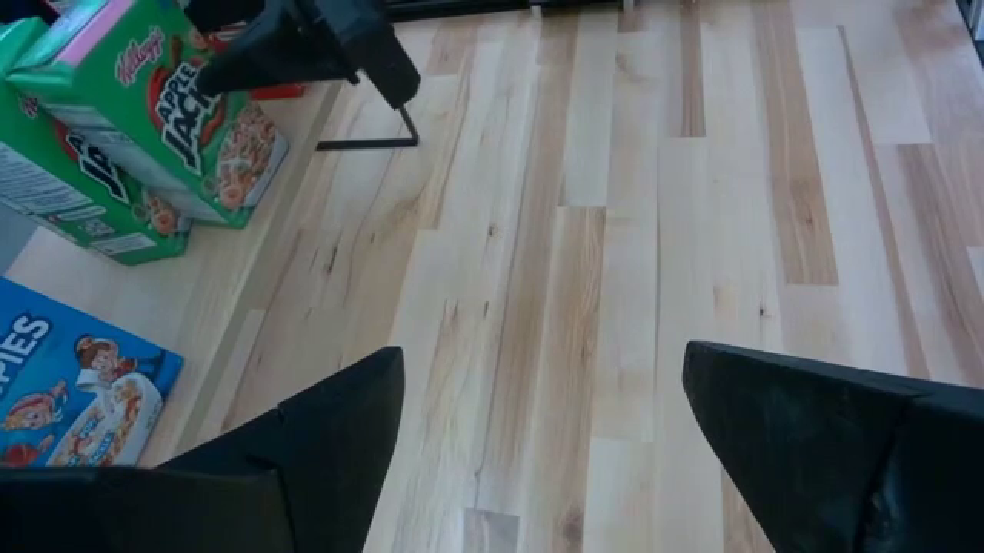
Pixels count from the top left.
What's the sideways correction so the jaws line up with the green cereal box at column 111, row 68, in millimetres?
left by 190 millimetres
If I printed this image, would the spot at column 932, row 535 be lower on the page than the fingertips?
yes
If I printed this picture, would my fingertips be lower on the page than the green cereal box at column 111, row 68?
yes
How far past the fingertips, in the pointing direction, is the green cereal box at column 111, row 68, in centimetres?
15.1 centimetres
